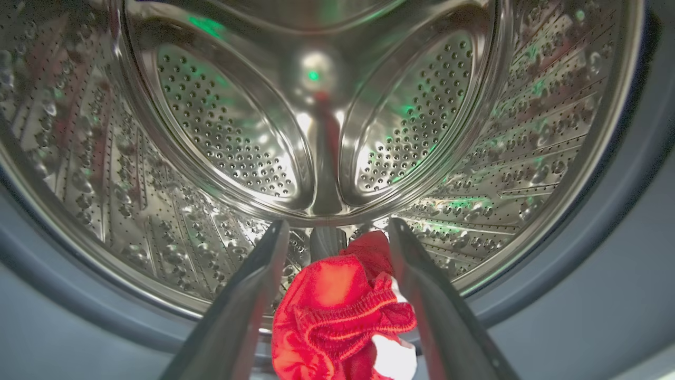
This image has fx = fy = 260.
Measure point <117, 288> to point <174, 309>, straight line. In mm, please. No need to be exact.
38
What's the depth to point <174, 309>? In mm, please. No need to be exact.
175
depth of point <117, 288>
In mm, please. No need to be exact.
154
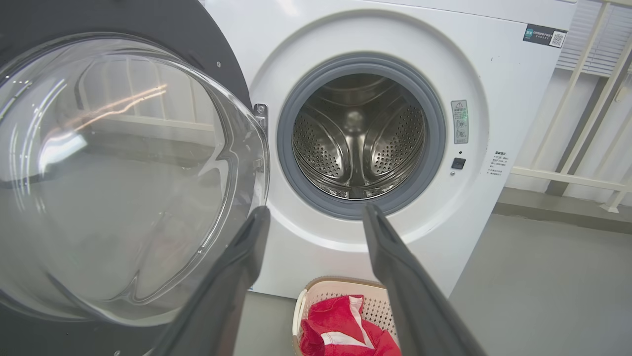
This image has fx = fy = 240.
Measure the white washing machine at <493, 89> to the cream basket at <306, 302>, straight line. In mm, please. No need to be exact.
571
What's the depth to the cream basket at <306, 302>? In mm, please. No need to be exact.
568
depth of the red clothes at <340, 326>
In mm, please. No need to be exact.
559
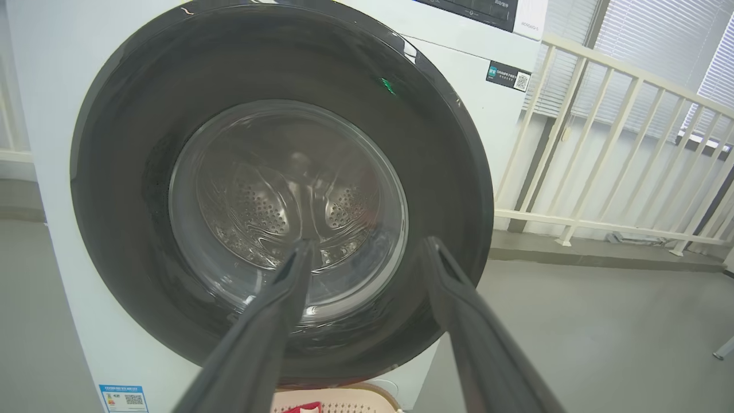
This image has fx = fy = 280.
Measure point <564, 174> to point <620, 194>, straight line. In mm, please. No need to be exact.
451
What's the depth to the white railing at <573, 218>? In mm, please. No need to be exact.
1619
depth of point <413, 381>
In mm, please. No need to be exact.
545
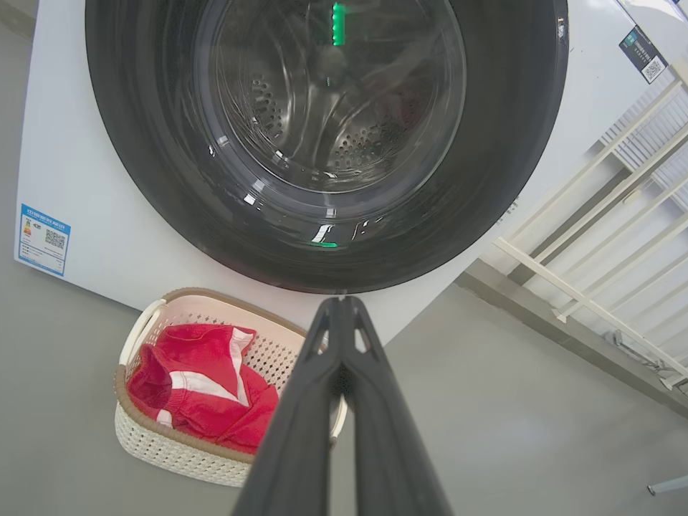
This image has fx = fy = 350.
Measure the white railing at <635, 214> to point <266, 82>, straight line. In mm, please. No need to be exact.
1737
What's the depth to point <632, 33>? In mm, please. No need to be exact.
348
depth of the white railing at <635, 214>
In mm, please. No need to be exact.
1499
